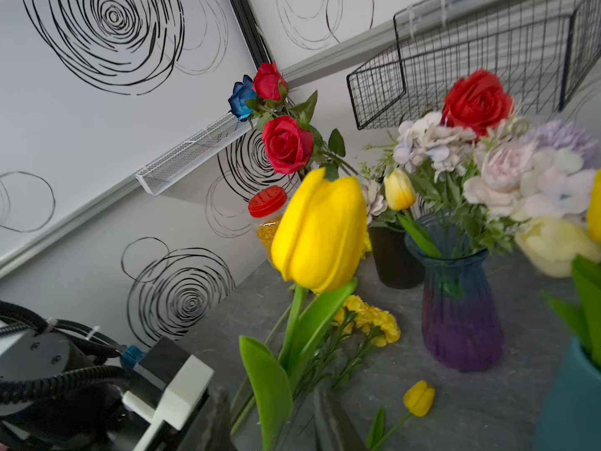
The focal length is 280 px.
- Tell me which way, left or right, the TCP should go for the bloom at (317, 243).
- Right
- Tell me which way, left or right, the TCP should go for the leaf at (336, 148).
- Right
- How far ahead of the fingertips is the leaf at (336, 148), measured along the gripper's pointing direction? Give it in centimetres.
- About 36.9 cm
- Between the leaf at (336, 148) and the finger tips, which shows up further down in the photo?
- The finger tips
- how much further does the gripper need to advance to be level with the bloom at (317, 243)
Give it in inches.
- About 1.2 in
